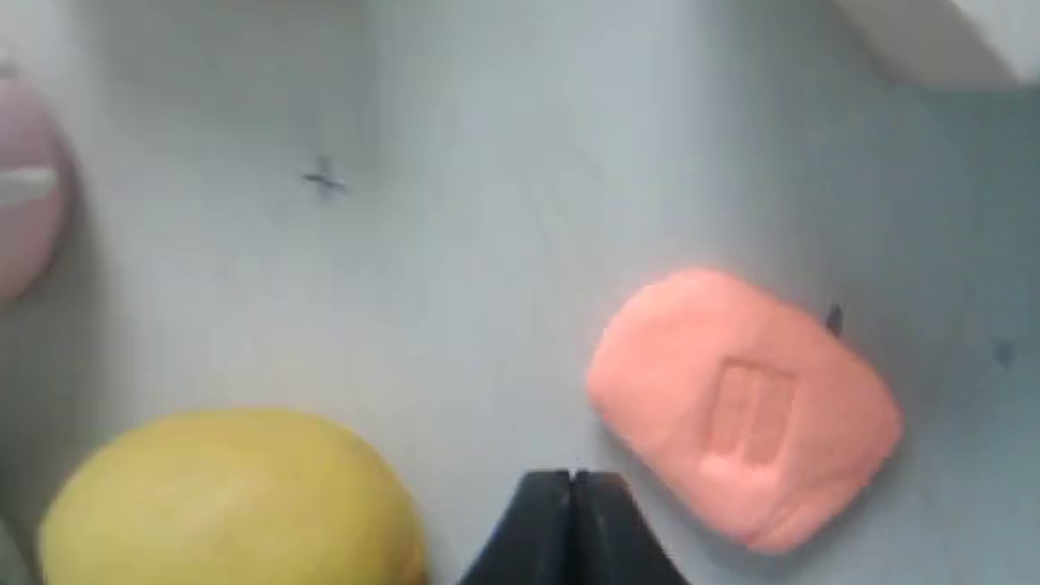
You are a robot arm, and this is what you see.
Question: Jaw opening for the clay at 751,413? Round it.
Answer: approx. 6 centimeters

